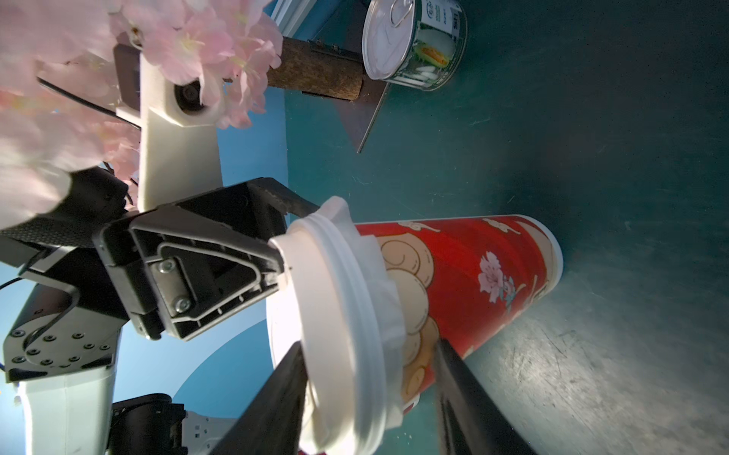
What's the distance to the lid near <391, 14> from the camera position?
approx. 220 mm
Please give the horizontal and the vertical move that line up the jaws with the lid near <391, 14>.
right: 21 mm, then up: 136 mm
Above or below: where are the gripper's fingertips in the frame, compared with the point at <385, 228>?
below
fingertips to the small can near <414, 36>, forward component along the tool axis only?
approx. 177 mm
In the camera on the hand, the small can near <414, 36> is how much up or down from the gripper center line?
up: 117 mm
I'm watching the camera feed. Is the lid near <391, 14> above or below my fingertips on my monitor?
above
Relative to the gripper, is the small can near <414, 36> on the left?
no
